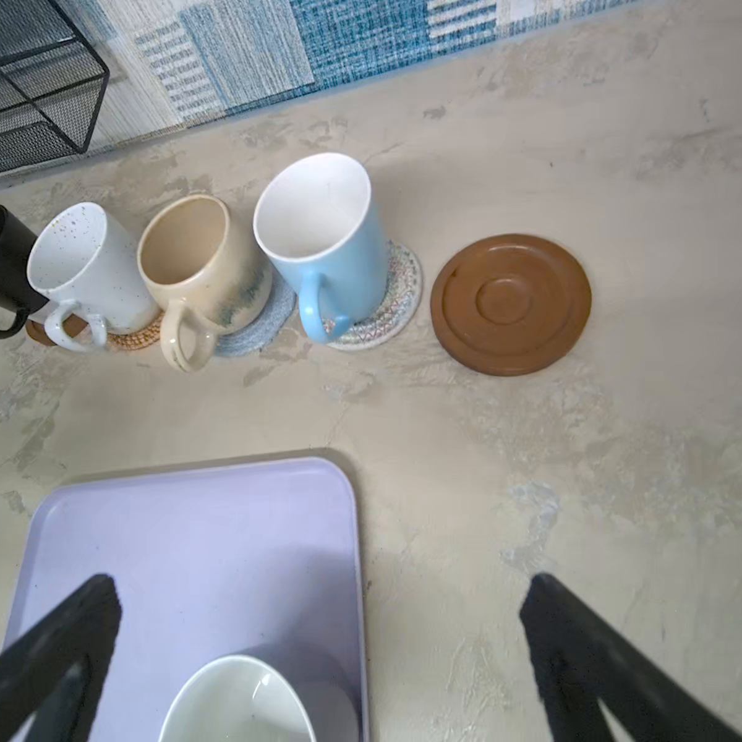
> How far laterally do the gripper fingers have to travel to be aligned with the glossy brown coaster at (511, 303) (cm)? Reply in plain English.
Probably 14.6 centimeters to the right.
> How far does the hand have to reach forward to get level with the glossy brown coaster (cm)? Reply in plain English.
23.6 centimeters or so.
